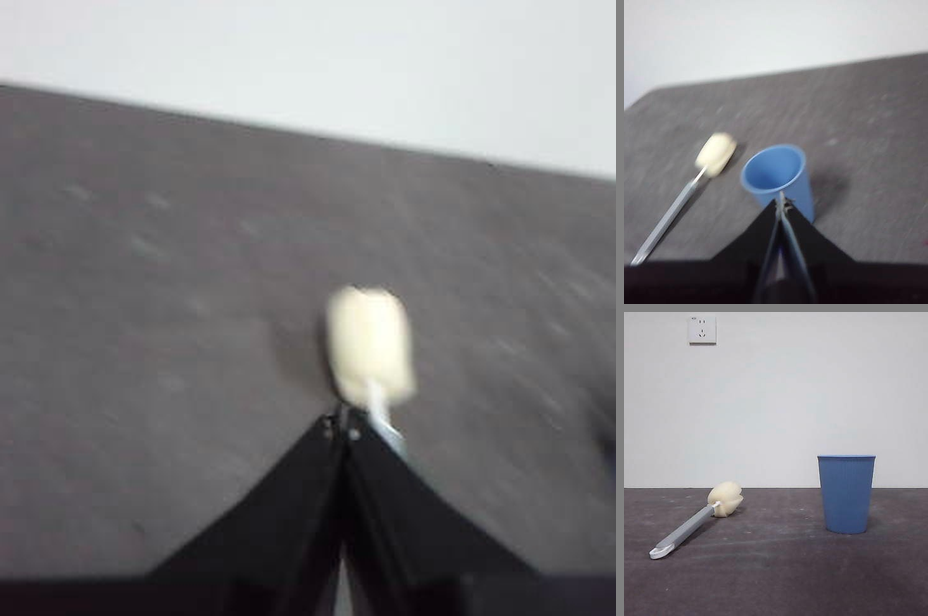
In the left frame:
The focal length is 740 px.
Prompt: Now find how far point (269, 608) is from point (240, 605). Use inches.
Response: Around 0.5 in.

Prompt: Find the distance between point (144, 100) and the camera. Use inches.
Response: About 30.5 in from the camera.

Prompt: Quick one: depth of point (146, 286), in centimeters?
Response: It's roughly 55.2 cm from the lens.

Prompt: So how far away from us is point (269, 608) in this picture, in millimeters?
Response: I'd say 73 mm.

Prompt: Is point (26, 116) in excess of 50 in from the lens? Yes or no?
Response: No

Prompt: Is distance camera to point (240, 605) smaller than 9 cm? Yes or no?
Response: Yes

